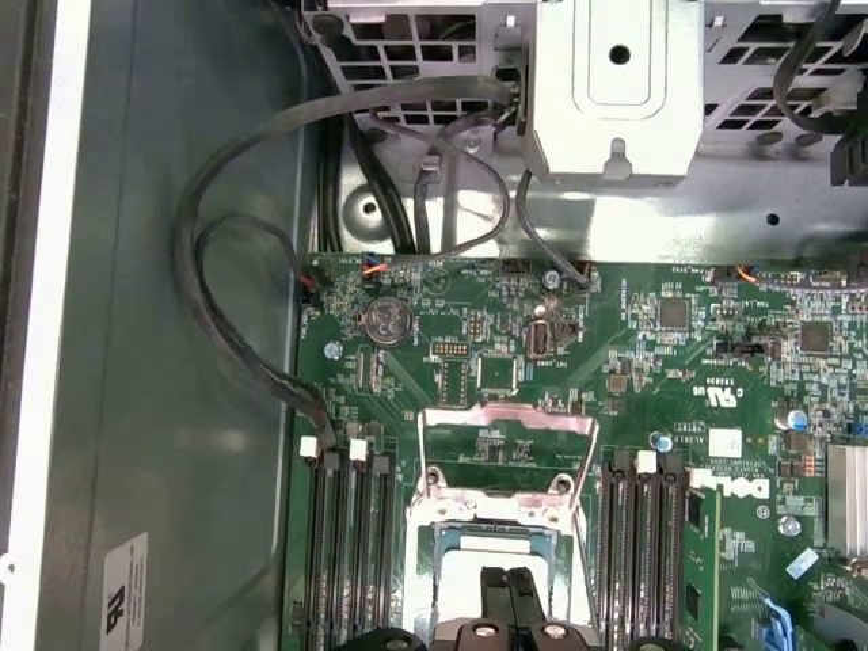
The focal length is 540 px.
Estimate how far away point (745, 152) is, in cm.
24.5
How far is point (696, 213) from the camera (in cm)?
24.5
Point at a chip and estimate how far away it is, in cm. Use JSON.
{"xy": [673, 308], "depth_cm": 22.9}
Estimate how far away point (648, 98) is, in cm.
15.4
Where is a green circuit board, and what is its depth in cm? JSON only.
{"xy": [697, 365], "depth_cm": 22.7}
